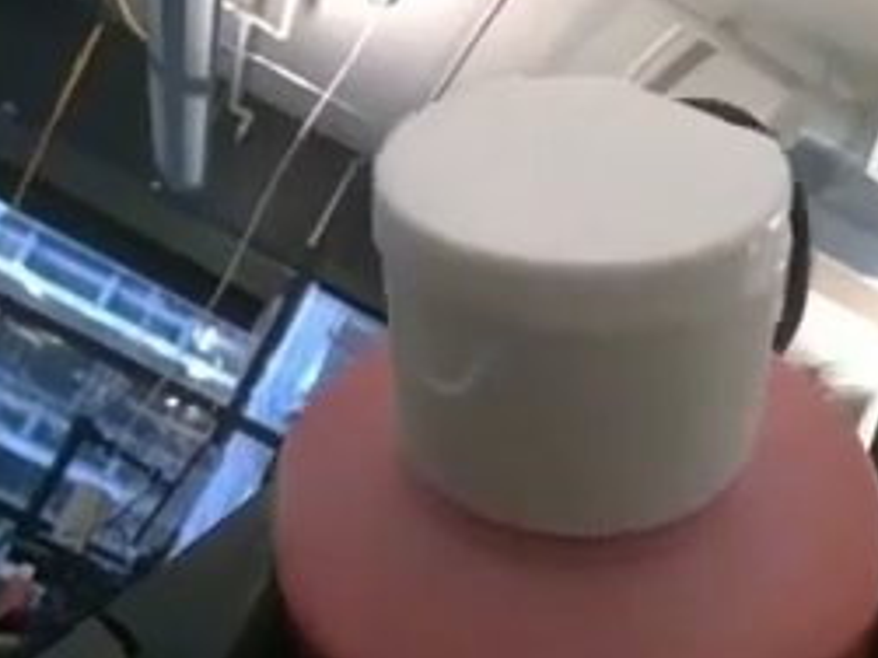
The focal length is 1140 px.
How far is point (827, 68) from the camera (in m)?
3.186
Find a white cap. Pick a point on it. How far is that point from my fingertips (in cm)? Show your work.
Where the fingertips would meet: pixel (584, 518), depth ≈ 11.0 cm
White cap: pixel (578, 204), depth ≈ 6.9 cm
Forward = object depth - fingertip depth = 6.9 - 11.0 = -4.1 cm
Right of the fingertips ≈ -0.4 cm
Down from the fingertips ≈ -2.6 cm
Total distance = √(forward² + right² + down²) = √((-4.1)² + (-0.4)² + (-2.6)²) = 4.9 cm
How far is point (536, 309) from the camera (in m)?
0.066
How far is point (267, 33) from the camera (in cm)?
436.5
